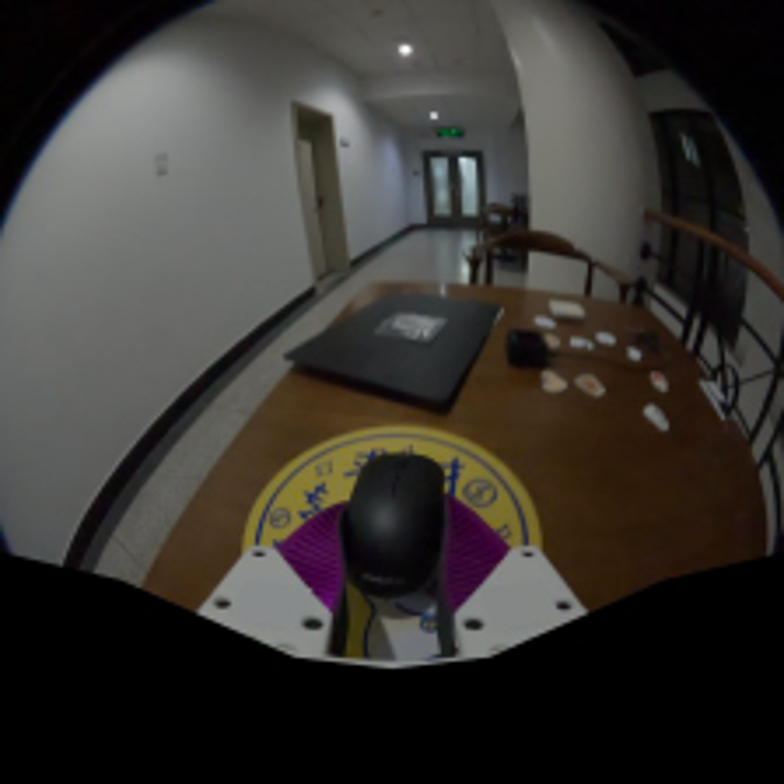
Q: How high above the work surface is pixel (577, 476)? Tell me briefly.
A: It's 0.0 centimeters up.
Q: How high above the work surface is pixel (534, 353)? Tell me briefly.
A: Its height is 1.9 centimeters.
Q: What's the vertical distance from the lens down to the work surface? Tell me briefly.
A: It's 20.5 centimeters up.
